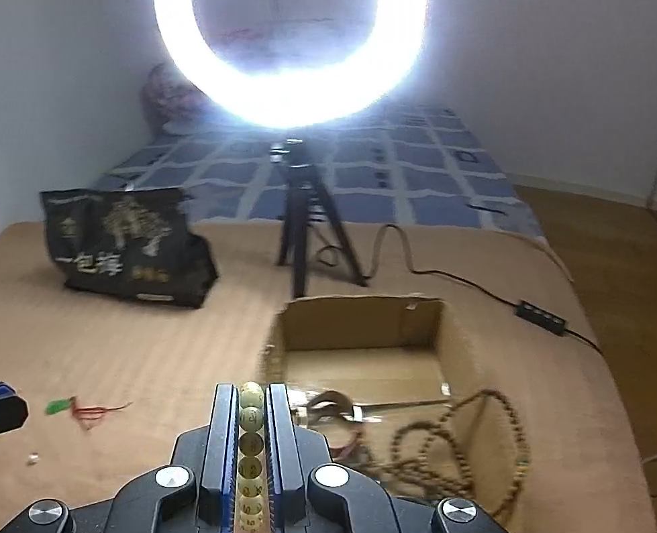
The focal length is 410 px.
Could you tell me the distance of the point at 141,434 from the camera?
0.323 m

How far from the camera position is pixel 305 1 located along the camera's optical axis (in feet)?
4.130

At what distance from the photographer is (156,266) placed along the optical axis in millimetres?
454

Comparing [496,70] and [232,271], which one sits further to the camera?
[496,70]

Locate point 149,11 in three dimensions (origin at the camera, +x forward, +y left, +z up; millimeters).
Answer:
(1074, 536, 853)

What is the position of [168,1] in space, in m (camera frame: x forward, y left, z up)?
(0.333, 0.147, 0.273)

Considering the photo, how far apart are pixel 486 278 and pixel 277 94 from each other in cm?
35.7

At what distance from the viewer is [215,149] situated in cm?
102.8

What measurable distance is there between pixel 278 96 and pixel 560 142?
5.363 ft

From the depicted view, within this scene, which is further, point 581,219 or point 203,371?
point 581,219

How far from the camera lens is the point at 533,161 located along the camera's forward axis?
161.4cm

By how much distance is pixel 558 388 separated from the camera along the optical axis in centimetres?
37.6

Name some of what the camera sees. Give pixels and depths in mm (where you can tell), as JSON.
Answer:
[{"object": "pale green bead bracelet", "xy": [251, 452]}, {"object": "floor", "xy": [656, 336]}, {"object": "cardboard box", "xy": [421, 314], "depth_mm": 403}]

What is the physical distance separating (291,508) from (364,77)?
0.351m

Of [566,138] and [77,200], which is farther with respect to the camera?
[566,138]

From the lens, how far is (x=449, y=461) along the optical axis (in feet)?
1.007

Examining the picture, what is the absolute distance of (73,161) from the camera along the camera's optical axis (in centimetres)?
83.3

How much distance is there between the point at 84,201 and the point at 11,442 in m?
0.301
